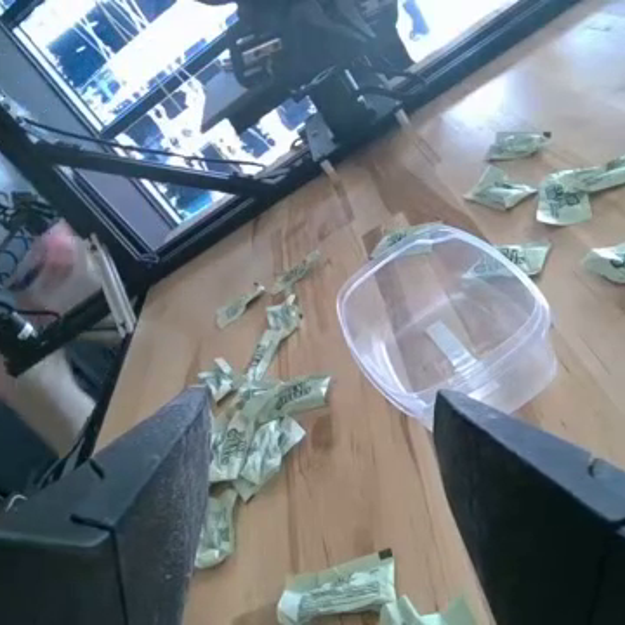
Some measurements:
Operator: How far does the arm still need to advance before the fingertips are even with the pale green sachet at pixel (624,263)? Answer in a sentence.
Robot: In the gripper's forward direction, the gap from the tips to the pale green sachet at pixel (624,263) measures 20.3cm.
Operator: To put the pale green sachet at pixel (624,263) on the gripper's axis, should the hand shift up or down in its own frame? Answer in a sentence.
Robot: For pointing at the pale green sachet at pixel (624,263), the required vertical shift in the gripper frame is down.
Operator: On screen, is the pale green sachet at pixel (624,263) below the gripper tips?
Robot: No.
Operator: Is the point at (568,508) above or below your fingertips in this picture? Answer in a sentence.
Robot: In the picture, the point at (568,508) is below the fingertips.
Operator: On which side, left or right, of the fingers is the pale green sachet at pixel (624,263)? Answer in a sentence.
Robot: In the photo, the pale green sachet at pixel (624,263) is found to the right of the gripper.
